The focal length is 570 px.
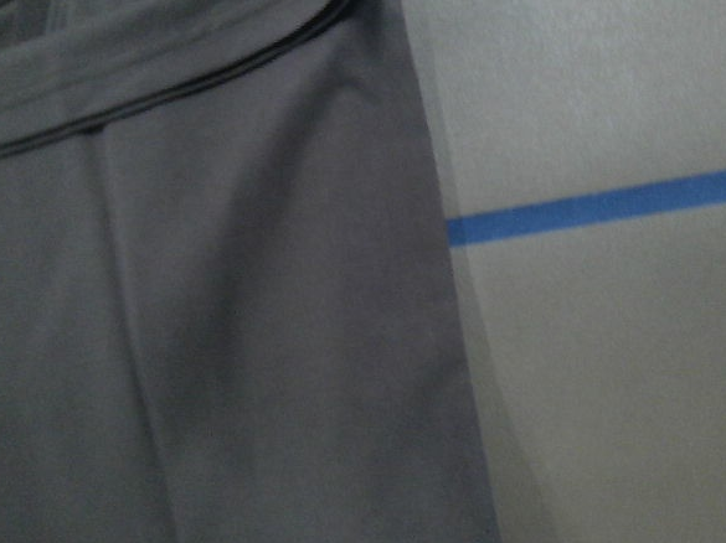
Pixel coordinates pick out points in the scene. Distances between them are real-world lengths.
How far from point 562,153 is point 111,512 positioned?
204 mm

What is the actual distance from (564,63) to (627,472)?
5.11 inches

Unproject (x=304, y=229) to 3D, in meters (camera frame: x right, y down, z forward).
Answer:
(-0.020, -0.015, 0.201)

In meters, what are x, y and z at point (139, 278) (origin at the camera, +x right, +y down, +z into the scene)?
(-0.084, 0.003, 0.217)

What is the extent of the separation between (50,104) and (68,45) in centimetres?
2.6

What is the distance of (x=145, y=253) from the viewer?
0.217 metres

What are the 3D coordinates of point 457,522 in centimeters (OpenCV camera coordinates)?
(3.0, 7.9, 18.1)

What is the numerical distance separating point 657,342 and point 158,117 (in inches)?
7.58

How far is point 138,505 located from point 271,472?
0.054 m

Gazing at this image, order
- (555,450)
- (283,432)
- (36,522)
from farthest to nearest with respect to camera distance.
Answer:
(36,522) → (283,432) → (555,450)

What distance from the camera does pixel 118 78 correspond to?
0.747 ft

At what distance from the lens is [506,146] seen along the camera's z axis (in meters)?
0.188

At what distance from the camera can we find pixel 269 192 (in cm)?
20.5

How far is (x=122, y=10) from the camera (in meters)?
0.230

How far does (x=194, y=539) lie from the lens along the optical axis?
0.203 metres

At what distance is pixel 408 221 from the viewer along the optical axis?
0.191 meters

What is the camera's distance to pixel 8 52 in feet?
0.799

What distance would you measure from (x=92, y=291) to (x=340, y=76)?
0.411 ft

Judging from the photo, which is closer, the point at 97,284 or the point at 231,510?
the point at 231,510

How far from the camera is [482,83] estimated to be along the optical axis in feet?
0.631

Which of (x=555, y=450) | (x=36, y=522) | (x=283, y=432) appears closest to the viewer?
(x=555, y=450)

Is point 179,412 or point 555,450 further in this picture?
point 179,412
